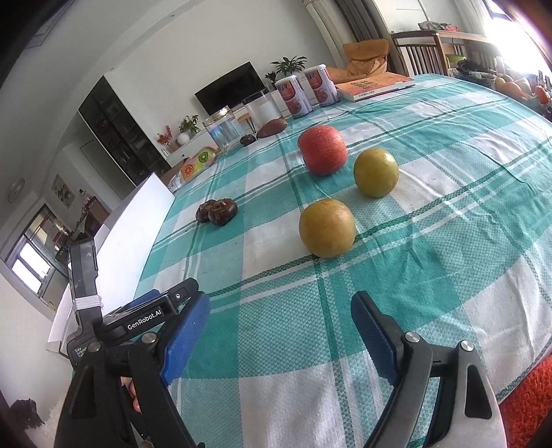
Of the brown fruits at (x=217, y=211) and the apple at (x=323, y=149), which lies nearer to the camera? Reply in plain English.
Of the brown fruits at (x=217, y=211) and the apple at (x=323, y=149), nearest the camera position is the apple.
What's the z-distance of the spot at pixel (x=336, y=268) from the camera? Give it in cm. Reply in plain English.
The range from the camera to the spot at pixel (x=336, y=268) is 17.5 centimetres.
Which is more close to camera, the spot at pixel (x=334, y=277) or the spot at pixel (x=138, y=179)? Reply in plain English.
Comparing how far the spot at pixel (x=334, y=277) and the spot at pixel (x=138, y=179) are from the camera, the nearer is the spot at pixel (x=334, y=277).
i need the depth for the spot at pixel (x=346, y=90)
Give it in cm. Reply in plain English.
The distance from the camera to the spot at pixel (x=346, y=90) comes out to 45.5 centimetres.
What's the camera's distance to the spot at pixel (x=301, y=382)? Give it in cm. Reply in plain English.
The image puts the spot at pixel (x=301, y=382) at a depth of 12.1 centimetres.
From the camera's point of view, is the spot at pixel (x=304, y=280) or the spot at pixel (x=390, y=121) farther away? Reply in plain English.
Of the spot at pixel (x=390, y=121) and the spot at pixel (x=304, y=280), the one farther from the camera is the spot at pixel (x=390, y=121).
